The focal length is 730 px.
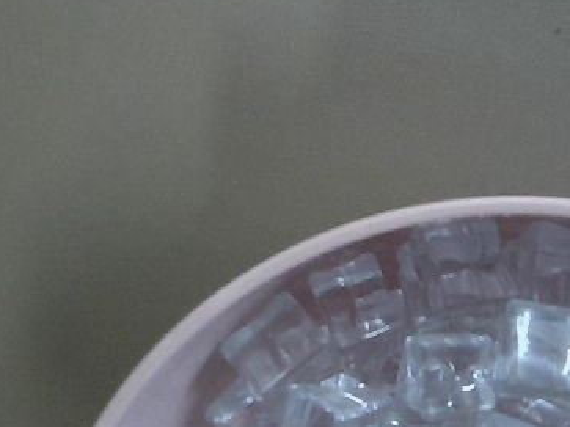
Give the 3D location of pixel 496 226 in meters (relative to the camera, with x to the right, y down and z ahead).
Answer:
(0.053, 0.003, 0.179)

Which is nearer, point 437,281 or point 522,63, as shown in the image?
point 437,281

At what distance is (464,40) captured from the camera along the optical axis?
0.228 metres

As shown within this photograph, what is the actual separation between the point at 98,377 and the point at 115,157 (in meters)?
0.078

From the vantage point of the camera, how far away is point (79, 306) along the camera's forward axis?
0.261m

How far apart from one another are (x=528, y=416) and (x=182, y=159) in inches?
5.30

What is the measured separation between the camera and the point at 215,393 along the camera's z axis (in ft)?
0.678

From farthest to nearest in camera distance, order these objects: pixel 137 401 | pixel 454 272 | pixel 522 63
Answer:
pixel 522 63 > pixel 454 272 > pixel 137 401

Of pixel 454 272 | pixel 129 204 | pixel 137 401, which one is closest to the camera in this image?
pixel 137 401

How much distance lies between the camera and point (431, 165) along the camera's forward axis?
23.6 centimetres

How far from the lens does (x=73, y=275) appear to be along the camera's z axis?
0.259m

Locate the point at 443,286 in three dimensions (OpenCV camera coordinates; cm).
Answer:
(4.0, 1.9, 18.5)

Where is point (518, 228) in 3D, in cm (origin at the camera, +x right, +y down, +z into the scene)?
(5.8, 0.4, 17.8)

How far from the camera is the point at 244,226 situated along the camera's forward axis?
24.8 centimetres

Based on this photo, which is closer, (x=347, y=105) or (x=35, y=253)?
(x=347, y=105)

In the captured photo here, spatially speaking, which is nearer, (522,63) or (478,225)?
(478,225)

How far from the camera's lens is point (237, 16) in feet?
0.775

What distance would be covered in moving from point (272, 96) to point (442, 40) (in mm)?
59

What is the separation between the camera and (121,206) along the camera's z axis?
9.96 inches

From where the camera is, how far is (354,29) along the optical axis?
23.2 centimetres

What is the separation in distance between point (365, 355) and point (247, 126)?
3.41 inches

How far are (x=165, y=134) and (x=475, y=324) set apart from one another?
12.3 centimetres

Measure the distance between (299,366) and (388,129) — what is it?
3.26 inches
